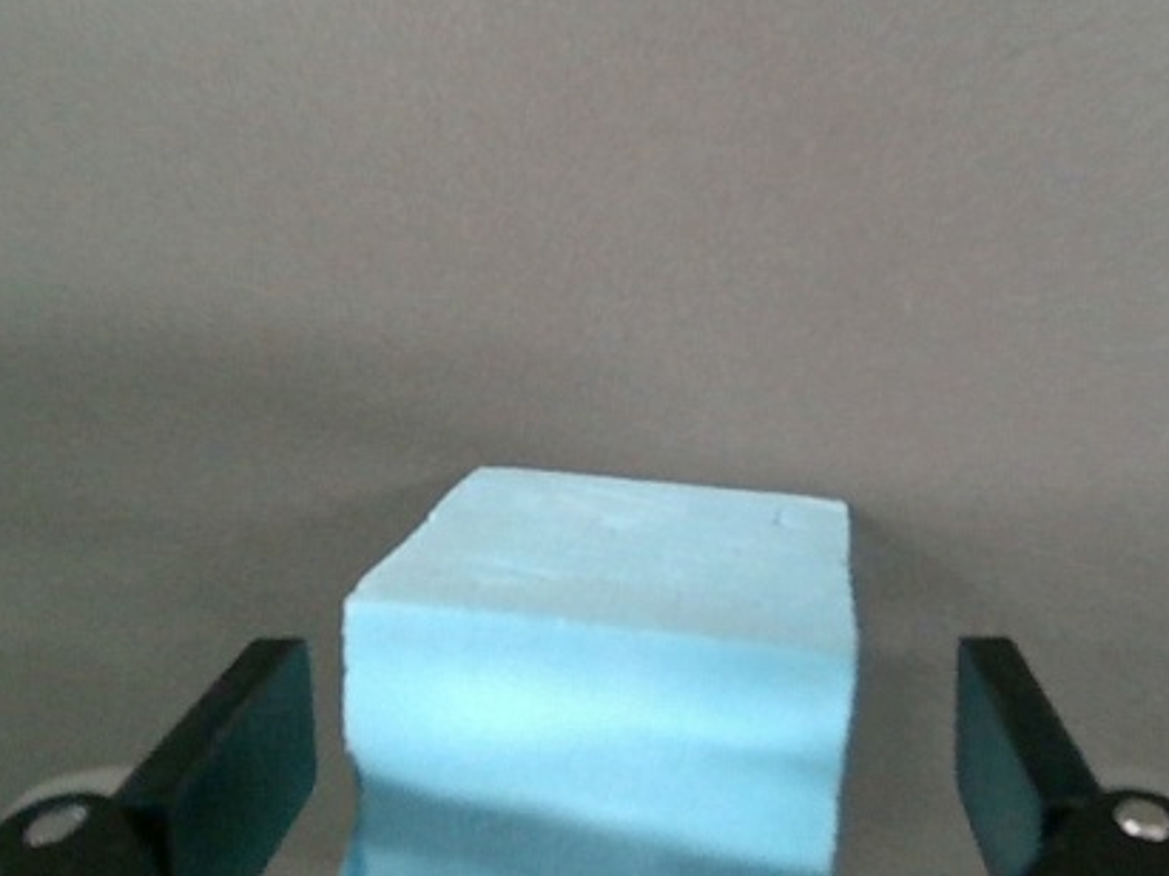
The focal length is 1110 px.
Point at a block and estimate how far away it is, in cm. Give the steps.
Pixel: (598, 695)
Edges: (345, 715), (846, 729)
Size in pixels = √((846 - 345)² + (729 - 715)²) = 501 px
True size ≈ 5.9 cm
Depth = focal length · true size / size in pixels = 1110 · 5.9 / 501 = 13.1 cm
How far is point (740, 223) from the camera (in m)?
0.177
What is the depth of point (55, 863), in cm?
10.2
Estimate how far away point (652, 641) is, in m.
0.126
